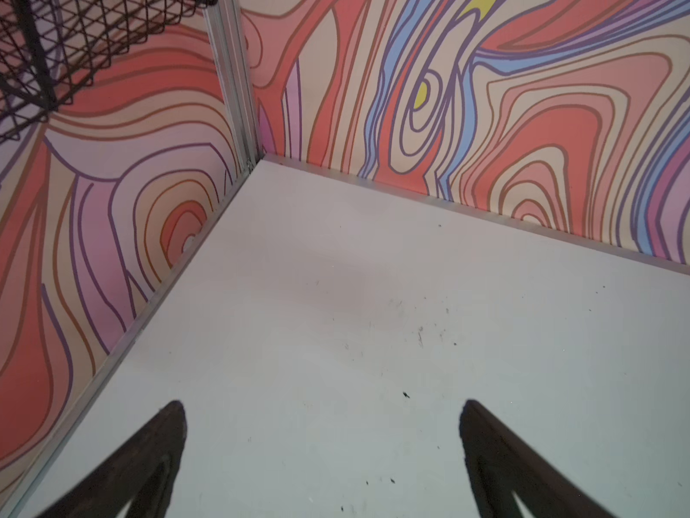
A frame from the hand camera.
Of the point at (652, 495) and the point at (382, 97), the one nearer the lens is the point at (652, 495).
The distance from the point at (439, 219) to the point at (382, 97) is 186mm.
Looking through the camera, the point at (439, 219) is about 453mm away.
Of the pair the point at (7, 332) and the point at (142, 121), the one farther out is the point at (142, 121).
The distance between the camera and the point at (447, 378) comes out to 326mm.
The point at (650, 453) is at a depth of 307mm.
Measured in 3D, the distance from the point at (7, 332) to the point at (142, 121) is 229mm.
